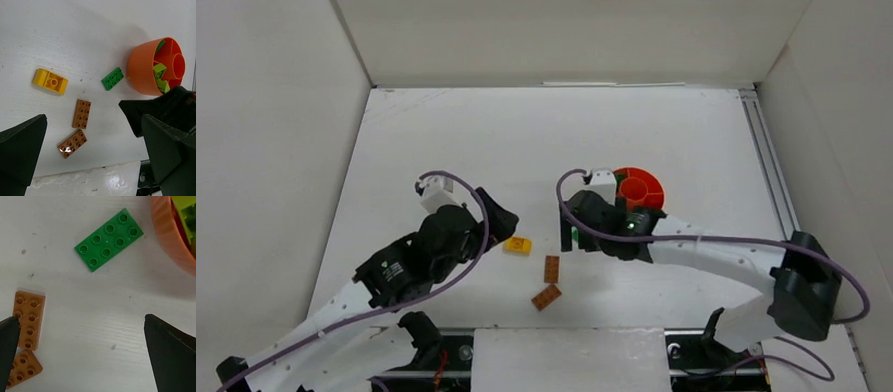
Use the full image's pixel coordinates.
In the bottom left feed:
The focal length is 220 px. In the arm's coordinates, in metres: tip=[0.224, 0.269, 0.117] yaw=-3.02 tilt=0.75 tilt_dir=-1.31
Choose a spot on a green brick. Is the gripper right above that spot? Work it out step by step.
Green brick: pixel (109, 239)
Going straight down, the gripper lands at: (96, 298)
Error right in the image ≈ 0.014 m
Error up in the image ≈ 0.061 m
Image right, in the arm's axes = (cos(yaw), sin(yaw)) = (cos(-3.02), sin(-3.02)) = (-0.993, -0.121)
Image up, in the arm's axes = (-sin(yaw), cos(yaw)) = (0.121, -0.993)
Move = error right × image right + error up × image up = 0.014 × (-0.993, -0.121) + 0.061 × (0.121, -0.993) = (-0.007, -0.062) m
New position = tip + move = (0.224, 0.269) + (-0.007, -0.062) = (0.217, 0.207) m
Length of the move = √((-0.007)² + (-0.062)²) = 0.062 m
Lined up (within 0.02 m)? 0.062 ≥ 0.02, so no
